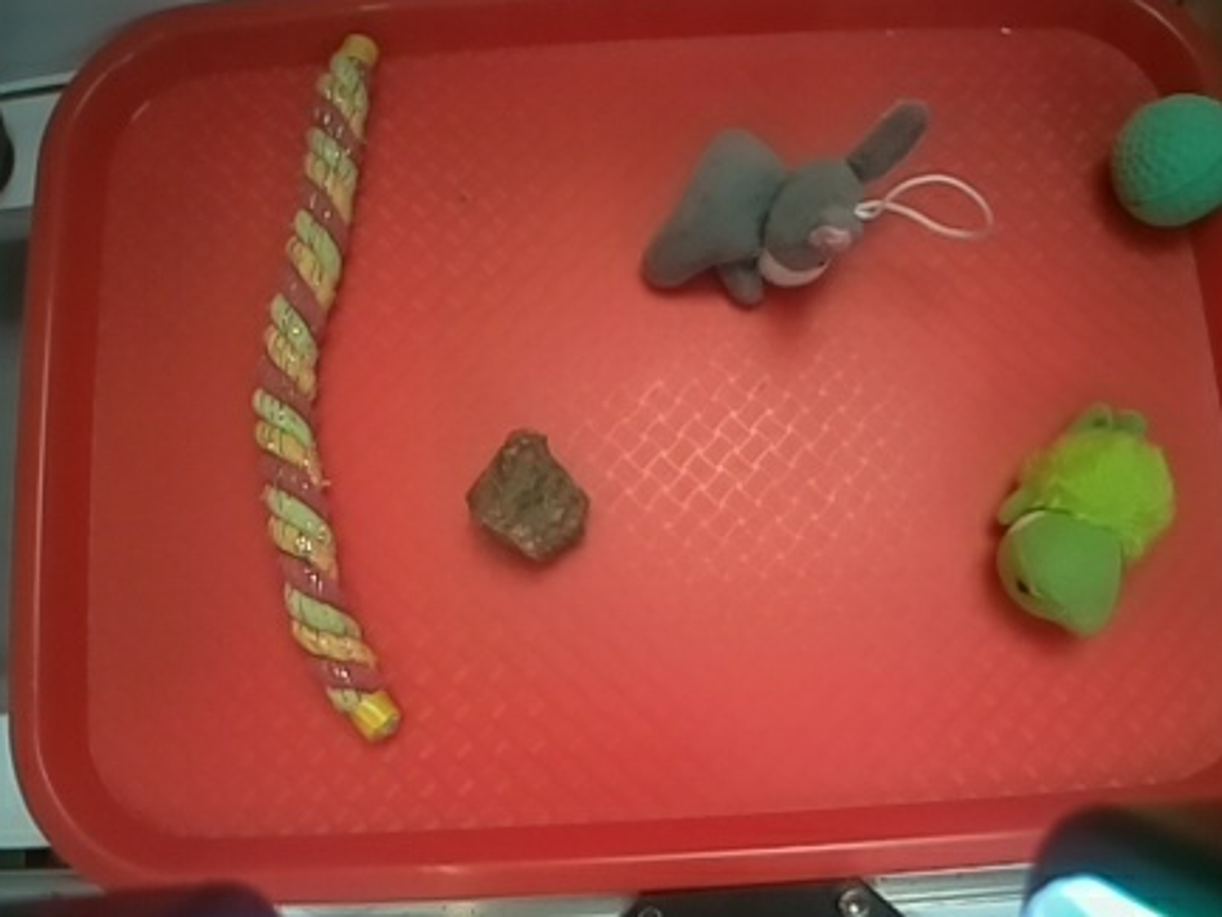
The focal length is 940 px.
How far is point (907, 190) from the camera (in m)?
0.31
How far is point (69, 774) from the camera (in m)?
0.27
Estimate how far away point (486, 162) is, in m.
0.30
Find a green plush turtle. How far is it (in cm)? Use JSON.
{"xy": [1079, 523], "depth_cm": 26.2}
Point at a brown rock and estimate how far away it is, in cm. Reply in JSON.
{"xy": [526, 492], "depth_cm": 26.8}
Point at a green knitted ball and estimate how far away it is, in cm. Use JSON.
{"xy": [1175, 162], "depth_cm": 29.0}
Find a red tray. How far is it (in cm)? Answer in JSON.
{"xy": [670, 828], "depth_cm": 27.6}
